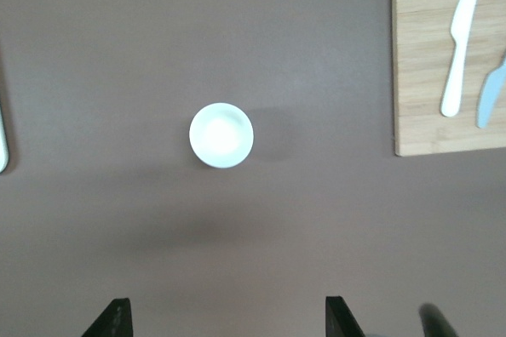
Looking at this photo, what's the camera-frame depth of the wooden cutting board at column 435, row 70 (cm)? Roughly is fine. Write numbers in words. Forty-three centimetres.
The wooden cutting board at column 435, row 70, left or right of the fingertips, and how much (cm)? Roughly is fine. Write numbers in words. Right twenty-six centimetres.
